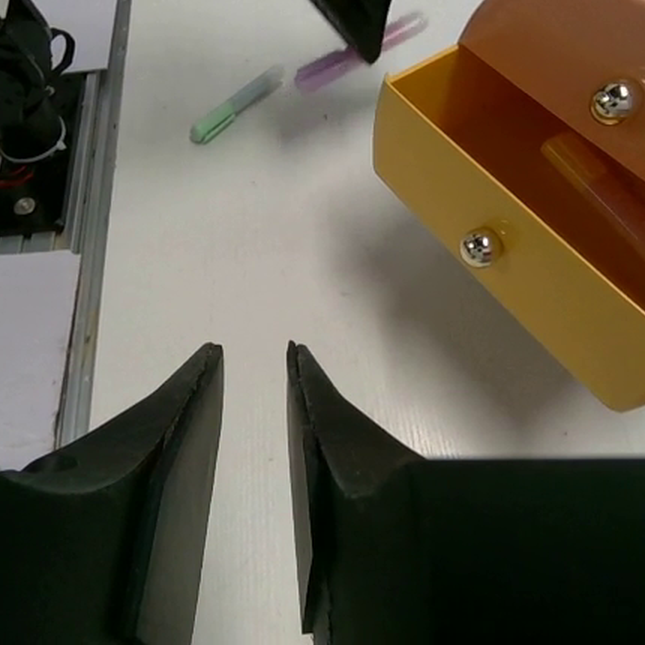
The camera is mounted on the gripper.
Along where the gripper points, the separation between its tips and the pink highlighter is 15.7 inches.
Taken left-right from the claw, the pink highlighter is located 1.7 inches right.
